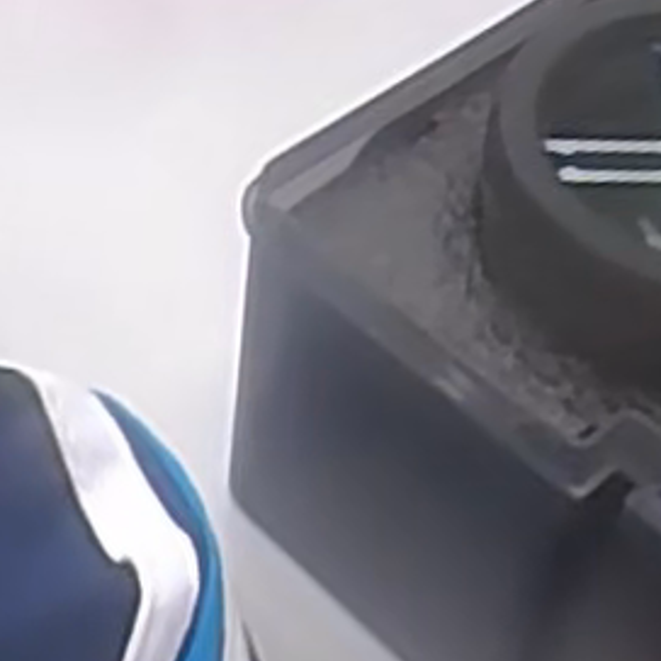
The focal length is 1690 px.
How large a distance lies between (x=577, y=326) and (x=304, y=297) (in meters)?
0.04

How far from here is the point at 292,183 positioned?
0.26m

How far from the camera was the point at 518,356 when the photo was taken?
0.24m

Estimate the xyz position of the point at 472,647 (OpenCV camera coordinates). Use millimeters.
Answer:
(22, 48, 271)

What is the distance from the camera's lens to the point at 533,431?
23.4 centimetres

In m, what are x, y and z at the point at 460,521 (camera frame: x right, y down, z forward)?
(0.019, 0.028, 0.257)

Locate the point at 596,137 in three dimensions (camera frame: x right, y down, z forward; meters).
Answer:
(0.040, -0.029, 0.256)

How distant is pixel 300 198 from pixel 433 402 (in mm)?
40

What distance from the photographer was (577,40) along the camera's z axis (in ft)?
0.87

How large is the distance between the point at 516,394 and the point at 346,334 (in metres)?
0.03

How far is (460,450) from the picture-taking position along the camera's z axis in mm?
247

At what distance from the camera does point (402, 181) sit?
0.881 ft

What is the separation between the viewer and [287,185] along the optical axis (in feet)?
0.84

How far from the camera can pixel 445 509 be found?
25.7 cm

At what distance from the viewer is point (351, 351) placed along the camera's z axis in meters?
0.25

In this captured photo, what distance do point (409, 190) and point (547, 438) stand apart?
54 millimetres
